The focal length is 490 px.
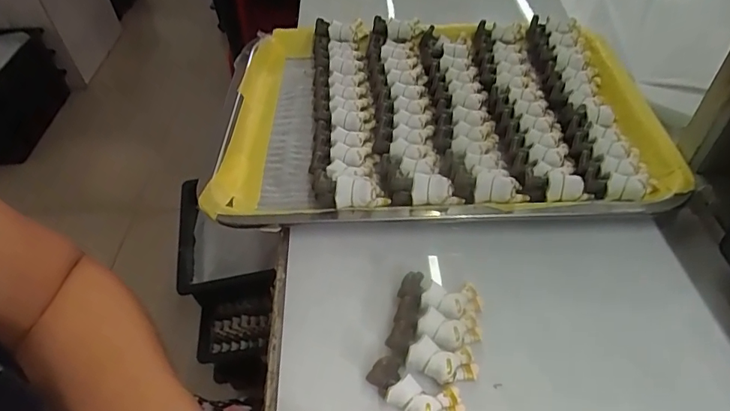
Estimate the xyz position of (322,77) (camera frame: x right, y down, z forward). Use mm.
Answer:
(-37, -114, 435)

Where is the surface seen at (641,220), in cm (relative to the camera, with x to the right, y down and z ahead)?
(18.6, 1.0, 32.6)

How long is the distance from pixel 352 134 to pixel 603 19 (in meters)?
0.314

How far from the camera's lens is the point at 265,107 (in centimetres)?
44.9

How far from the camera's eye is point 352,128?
0.398 meters

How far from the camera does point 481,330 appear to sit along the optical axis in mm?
285

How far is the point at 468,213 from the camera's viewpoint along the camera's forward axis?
330 mm

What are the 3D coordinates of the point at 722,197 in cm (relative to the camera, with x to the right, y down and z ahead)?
(23.2, -0.5, 31.6)

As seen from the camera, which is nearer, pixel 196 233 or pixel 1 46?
pixel 196 233

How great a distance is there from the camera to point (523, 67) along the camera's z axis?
17.66 inches

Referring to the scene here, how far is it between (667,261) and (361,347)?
0.203m

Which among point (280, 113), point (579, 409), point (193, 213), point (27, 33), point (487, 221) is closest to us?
point (579, 409)

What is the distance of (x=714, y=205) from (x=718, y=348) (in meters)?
0.098

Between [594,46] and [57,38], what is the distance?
2.207m

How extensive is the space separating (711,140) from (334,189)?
259 millimetres

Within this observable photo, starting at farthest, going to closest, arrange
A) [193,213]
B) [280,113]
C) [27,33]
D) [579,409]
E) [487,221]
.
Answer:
[27,33], [193,213], [280,113], [487,221], [579,409]

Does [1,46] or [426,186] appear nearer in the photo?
[426,186]

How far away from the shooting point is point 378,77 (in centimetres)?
44.7

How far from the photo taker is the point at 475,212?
32.9cm

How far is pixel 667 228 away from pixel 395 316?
0.656 ft

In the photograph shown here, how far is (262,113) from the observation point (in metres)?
0.443

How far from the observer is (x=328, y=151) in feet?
1.226

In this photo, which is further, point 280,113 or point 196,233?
point 196,233
